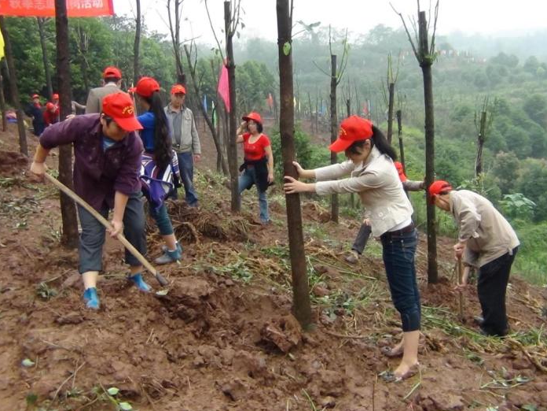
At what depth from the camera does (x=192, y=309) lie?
11.0 feet

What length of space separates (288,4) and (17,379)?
2607 mm

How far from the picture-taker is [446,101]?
59465mm

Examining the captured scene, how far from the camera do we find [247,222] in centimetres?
603

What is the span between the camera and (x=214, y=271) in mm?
3981

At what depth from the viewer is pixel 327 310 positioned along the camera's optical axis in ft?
12.5

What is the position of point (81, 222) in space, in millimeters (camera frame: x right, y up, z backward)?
(-1251, -110, -3168)

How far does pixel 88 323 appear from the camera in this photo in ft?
9.72

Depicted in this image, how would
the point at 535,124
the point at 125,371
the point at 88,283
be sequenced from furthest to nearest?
1. the point at 535,124
2. the point at 88,283
3. the point at 125,371

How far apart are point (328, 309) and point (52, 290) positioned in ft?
6.72

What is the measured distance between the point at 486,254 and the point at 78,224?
3.75 m

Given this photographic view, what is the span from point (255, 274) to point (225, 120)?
8604 mm

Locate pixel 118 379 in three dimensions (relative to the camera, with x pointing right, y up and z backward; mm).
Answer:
(-802, -900, -2518)

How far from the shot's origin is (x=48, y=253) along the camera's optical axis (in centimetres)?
433

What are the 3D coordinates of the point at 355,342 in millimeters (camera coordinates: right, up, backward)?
(574, -959, -3420)

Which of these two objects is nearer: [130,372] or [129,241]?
[130,372]

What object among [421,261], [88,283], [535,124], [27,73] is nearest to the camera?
[88,283]

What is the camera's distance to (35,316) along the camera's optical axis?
3.01 meters

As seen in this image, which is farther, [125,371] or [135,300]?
[135,300]

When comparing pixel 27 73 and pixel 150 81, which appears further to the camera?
pixel 27 73

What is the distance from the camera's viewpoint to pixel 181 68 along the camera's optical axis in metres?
9.50

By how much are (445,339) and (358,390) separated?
1.26 meters

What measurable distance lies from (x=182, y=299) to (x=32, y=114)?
10.8 m
